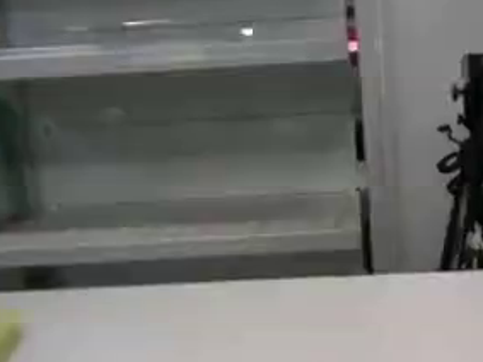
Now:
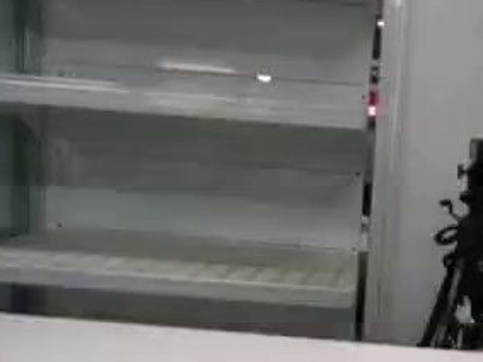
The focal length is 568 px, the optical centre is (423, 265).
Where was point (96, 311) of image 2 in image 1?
[111, 285]
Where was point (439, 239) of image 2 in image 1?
[441, 168]
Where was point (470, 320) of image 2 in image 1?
[482, 245]
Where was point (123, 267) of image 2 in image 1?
[127, 236]
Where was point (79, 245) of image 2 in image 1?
[81, 220]
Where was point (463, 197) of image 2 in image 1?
[461, 120]
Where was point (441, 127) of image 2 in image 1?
[430, 50]
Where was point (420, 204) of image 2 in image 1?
[419, 134]
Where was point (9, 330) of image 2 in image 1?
[11, 308]
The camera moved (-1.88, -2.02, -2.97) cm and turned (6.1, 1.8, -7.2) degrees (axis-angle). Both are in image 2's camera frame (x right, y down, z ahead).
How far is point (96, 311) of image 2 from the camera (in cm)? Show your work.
Same point in image 1: (111, 285)
Lens distortion: small
With the camera's turn undone = (111, 285) rotated by (-6.1, -1.8, 7.2) degrees = (82, 305)
Parallax in x = 82 - 96 = -14 px
Pixels from centre = 82 - 423 = -341 px
Depth = (focal length · move right - pixels from centre · move ahead) / parallax = (568 · (-1.88) - (-341) · (-2.97)) / (-14) = (-1067.84 - 1012.77) / (-14) = -2080.61 / (-14) = 148.6 cm
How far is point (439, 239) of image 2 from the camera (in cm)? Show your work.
Same point in image 1: (441, 168)
Lens distortion: small
With the camera's turn undone = (441, 168) rotated by (-6.1, -1.8, 7.2) degrees = (431, 231)
Parallax in x = 431 - 439 = -8 px, too small to triangulate
Depth ≈ 143.8 cm
